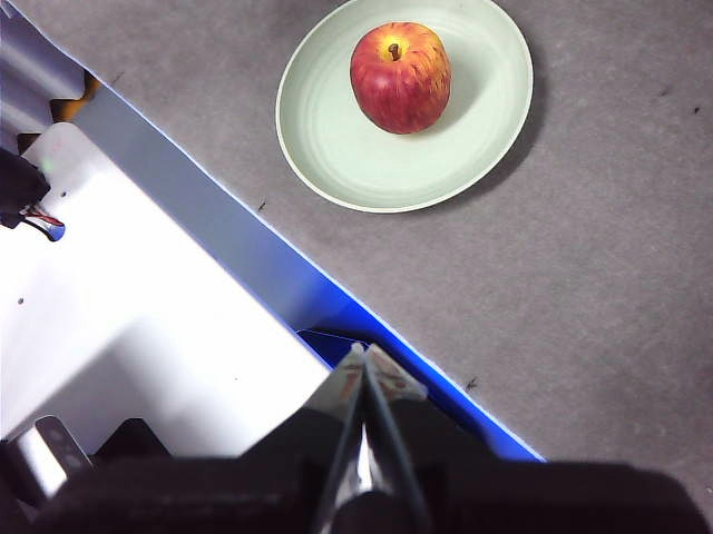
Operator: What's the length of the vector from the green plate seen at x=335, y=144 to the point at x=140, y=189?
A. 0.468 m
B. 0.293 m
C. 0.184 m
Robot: C
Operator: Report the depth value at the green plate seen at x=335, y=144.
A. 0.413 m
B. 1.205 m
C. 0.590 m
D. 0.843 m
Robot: A
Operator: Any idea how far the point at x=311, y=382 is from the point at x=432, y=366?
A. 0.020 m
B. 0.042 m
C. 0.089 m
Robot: C
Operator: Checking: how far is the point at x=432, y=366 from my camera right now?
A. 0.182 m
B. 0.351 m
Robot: B
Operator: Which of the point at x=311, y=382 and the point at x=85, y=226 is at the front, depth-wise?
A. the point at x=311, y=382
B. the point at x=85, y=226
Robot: A
